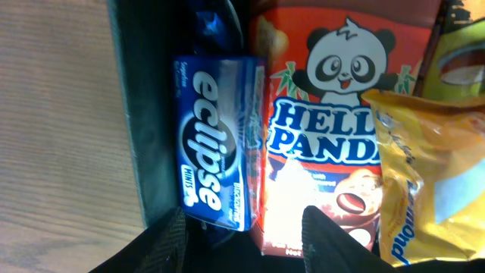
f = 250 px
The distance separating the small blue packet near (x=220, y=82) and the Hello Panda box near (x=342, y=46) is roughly 0.05 m.
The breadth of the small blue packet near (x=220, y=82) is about 0.04 m.
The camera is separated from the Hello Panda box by 0.09 m.
